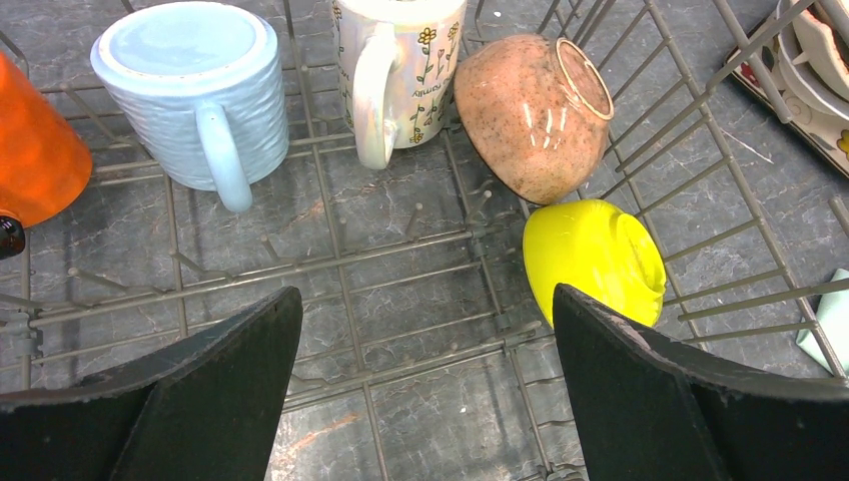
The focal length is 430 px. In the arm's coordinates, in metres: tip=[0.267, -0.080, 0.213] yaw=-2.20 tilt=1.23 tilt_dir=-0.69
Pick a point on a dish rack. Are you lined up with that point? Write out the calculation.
Dish rack: pixel (426, 400)
Where the gripper would land if lowered vertically: (384, 353)
Offset right in the image ≈ 0.033 m
Offset up in the image ≈ -0.034 m
Image right, in the arm's axes = (cos(yaw), sin(yaw)) = (cos(-2.20), sin(-2.20)) = (-0.589, -0.808)
Image up, in the arm's axes = (-sin(yaw), cos(yaw)) = (0.808, -0.589)
Move = offset right × image right + offset up × image up = 0.033 × (-0.589, -0.808) + (-0.034) × (0.808, -0.589) = (-0.047, -0.007) m
New position = tip + move = (0.267, -0.080) + (-0.047, -0.007) = (0.220, -0.087) m
Distance to move = √((-0.047)² + (-0.007)²) = 0.048 m
Lined up (within 0.02 m)? 0.048 ≥ 0.02, so no
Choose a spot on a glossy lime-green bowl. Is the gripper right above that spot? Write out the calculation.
Glossy lime-green bowl: pixel (588, 245)
Where the gripper would land if lowered vertically: (384, 353)
Offset right in the image ≈ 0.113 m
Offset up in the image ≈ 0.054 m
Image right, in the arm's axes = (cos(yaw), sin(yaw)) = (cos(-2.20), sin(-2.20)) = (-0.589, -0.808)
Image up, in the arm's axes = (-sin(yaw), cos(yaw)) = (0.808, -0.589)
Move = offset right × image right + offset up × image up = 0.113 × (-0.589, -0.808) + 0.054 × (0.808, -0.589) = (-0.023, -0.123) m
New position = tip + move = (0.267, -0.080) + (-0.023, -0.123) = (0.244, -0.203) m
Distance to move = √((-0.023)² + (-0.123)²) = 0.125 m
Lined up (within 0.02 m)? 0.125 ≥ 0.02, so no
